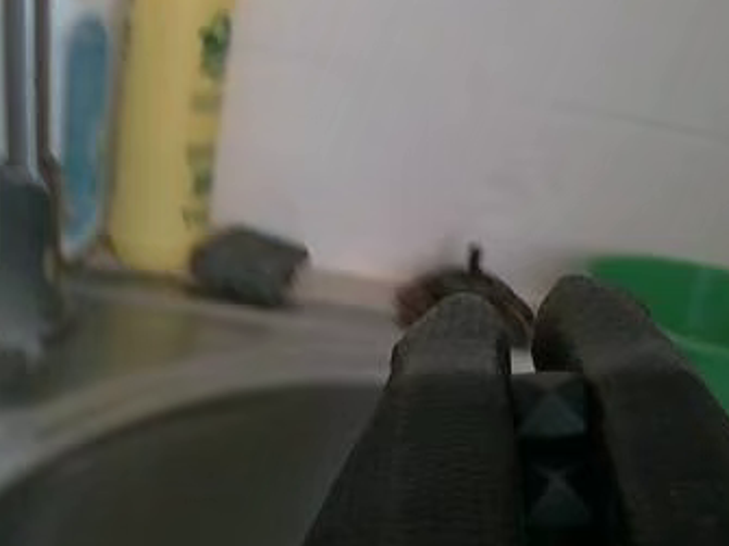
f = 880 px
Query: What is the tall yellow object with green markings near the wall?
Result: A plastic bottle
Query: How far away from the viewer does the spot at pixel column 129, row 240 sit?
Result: It's roughly 46.3 centimeters from the lens.
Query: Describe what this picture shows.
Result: A dark two-fingered gripper reaches toward a small brownish object at the back edge of a sink, with a yellow bottle, a dark grey lump and a green container along a white wall.
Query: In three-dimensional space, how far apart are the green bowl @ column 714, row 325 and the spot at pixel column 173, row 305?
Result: Best guess: 30.3 centimeters.
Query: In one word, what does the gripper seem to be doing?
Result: Grasping
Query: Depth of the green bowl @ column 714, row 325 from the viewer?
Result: Close to 49.7 centimeters.
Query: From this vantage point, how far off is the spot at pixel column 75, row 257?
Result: It's 45.7 centimeters away.
